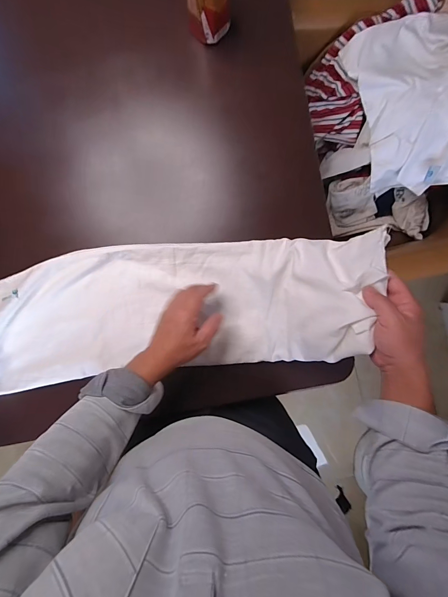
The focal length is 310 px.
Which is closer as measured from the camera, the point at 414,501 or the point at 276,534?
the point at 276,534

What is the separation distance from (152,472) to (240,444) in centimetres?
10.3

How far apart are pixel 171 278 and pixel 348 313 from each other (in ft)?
1.07

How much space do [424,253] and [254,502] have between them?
0.78 m

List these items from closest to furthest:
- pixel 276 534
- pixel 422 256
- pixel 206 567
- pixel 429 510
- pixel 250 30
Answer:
pixel 206 567, pixel 276 534, pixel 429 510, pixel 250 30, pixel 422 256

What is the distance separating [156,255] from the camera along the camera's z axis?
0.58 metres

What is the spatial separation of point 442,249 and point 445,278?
645 millimetres

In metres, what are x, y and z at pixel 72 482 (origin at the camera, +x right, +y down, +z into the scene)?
(-0.180, 0.217, 0.357)

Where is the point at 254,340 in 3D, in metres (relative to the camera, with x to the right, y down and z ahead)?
(0.056, 0.078, 0.581)

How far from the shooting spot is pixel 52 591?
20.1 centimetres

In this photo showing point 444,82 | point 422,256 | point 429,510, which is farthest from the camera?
point 422,256

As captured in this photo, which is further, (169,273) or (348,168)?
(348,168)

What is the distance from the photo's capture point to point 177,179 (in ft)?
2.08

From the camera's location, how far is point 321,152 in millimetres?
869

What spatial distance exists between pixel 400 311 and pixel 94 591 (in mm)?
420

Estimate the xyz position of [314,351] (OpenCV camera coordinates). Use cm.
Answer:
(14.6, 8.6, 50.3)

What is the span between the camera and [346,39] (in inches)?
28.53

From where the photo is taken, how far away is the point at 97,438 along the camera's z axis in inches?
15.19

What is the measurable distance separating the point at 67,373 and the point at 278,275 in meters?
0.46

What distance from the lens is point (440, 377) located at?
4.691 ft

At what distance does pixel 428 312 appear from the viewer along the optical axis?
1.37m

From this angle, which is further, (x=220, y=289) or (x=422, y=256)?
(x=422, y=256)

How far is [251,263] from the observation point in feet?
1.86
